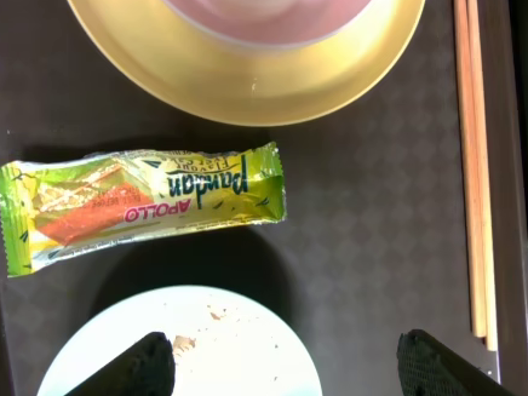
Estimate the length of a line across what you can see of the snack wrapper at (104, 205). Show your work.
True span ≈ 13.5 cm
Endpoints: (1, 221), (284, 179)
Span in pixels = √((284 - 1)² + (221 - 179)²) = 286 px
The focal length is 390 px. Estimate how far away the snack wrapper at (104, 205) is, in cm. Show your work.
Distance from the camera = focal length × true span / span in pixels = 390 × 13.5 / 286 = 18.4 cm
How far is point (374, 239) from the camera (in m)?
0.226
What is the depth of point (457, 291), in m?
0.236
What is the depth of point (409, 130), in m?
0.228
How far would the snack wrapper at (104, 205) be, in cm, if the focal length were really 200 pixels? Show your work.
Distance from the camera = focal length × true span / span in pixels = 200 × 13.5 / 286 = 9.4 cm
